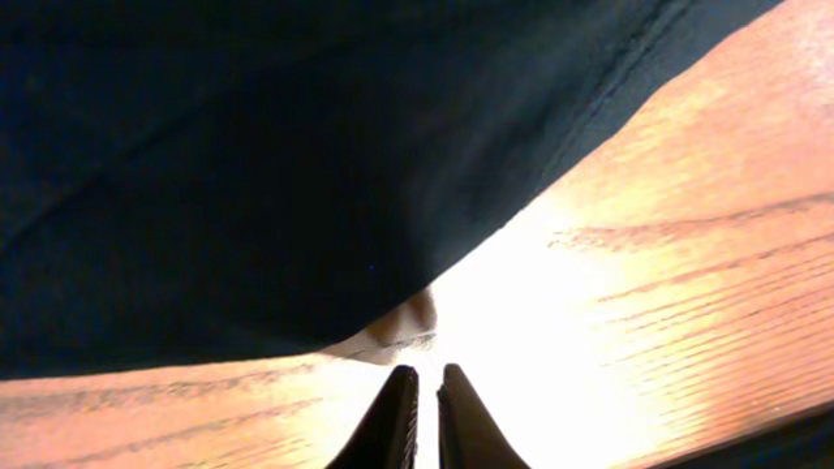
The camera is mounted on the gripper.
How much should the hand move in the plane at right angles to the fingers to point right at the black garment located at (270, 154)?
left: 0.023m and up: 0.054m
